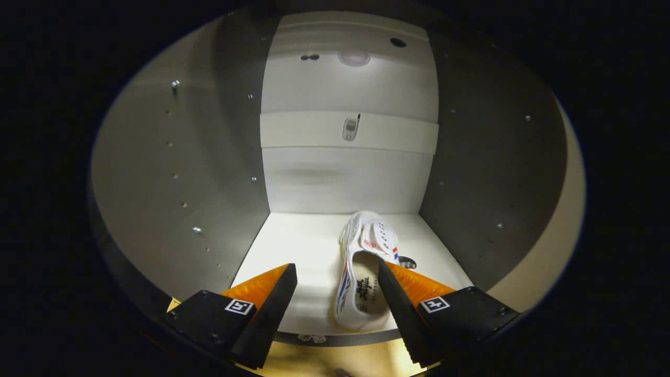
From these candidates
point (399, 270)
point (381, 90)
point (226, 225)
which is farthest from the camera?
point (381, 90)

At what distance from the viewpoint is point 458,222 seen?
23.2 centimetres

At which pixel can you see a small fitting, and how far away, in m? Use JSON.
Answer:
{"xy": [351, 128], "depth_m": 0.281}

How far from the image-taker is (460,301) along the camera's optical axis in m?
0.055

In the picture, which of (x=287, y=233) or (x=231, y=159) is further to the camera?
(x=287, y=233)

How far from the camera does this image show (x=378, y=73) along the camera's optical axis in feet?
0.757

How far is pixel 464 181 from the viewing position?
221mm

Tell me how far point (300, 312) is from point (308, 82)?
15.41 inches

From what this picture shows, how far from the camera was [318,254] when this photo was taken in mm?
243

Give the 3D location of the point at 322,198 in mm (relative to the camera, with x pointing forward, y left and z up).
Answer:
(343, 33, -8)

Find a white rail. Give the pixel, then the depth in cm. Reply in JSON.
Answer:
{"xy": [314, 131], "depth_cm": 28.2}

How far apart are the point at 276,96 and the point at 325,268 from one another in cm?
33.5

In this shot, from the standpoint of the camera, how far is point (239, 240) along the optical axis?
0.216m

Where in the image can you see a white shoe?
(361, 272)

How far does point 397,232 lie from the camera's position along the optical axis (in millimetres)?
300

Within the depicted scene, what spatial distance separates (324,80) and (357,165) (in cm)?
19.3

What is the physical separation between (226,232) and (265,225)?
0.120 metres

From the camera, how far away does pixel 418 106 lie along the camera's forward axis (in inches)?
10.23

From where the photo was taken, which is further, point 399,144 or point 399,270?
point 399,144

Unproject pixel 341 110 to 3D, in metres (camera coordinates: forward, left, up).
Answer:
(0.266, -0.004, 0.171)
